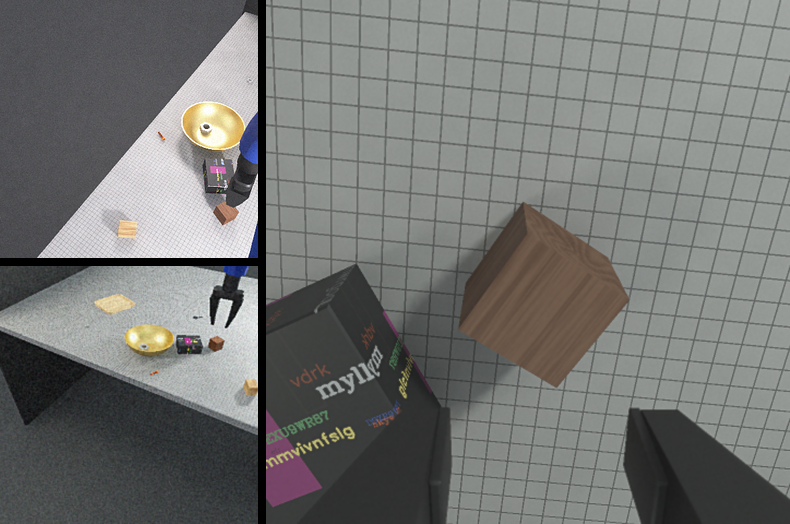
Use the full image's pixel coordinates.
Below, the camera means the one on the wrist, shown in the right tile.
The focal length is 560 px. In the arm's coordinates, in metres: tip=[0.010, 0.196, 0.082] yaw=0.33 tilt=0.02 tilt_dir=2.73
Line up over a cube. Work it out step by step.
Cube: pixel (540, 296)
Where the gripper would land: (527, 321)
Offset right in the picture: about 0.004 m
Offset up in the picture: about 0.008 m
Picture right, in the arm's axes = (cos(yaw), sin(yaw)) = (cos(0.33), sin(0.33)) = (0.946, 0.324)
Picture up, in the arm's axes = (-sin(yaw), cos(yaw)) = (-0.324, 0.946)
Move = offset right * picture right + offset up * picture up = 0.004 * (0.946, 0.324) + 0.008 * (-0.324, 0.946) = (0.001, 0.009) m
Goal = tip + move = (0.010, 0.196) + (0.001, 0.009) = (0.011, 0.205) m
Distance to move = sqrt(0.001^2 + 0.009^2) = 0.009 m
Lined up already (within 0.02 m)? 0.009 < 0.02, so yes
